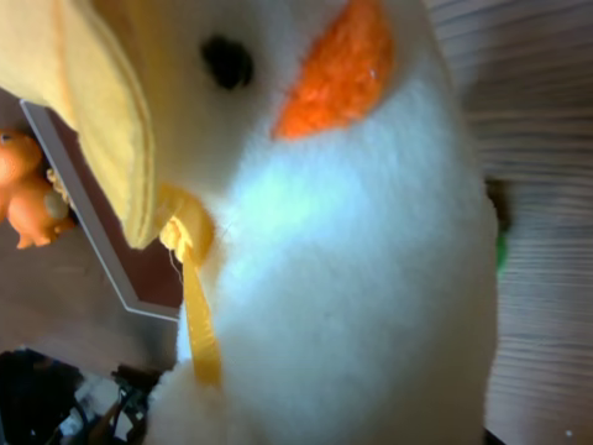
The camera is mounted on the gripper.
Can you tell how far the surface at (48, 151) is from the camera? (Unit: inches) 12.4 inches
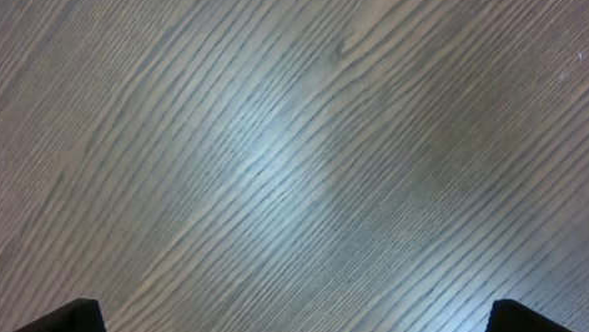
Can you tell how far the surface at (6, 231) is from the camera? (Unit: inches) 15.0 inches
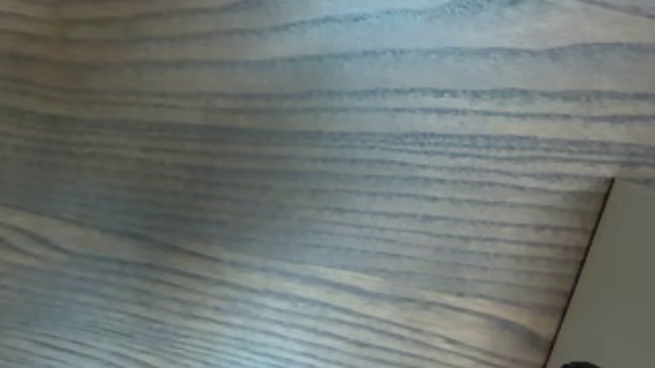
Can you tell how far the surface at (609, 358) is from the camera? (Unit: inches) 10.0 inches
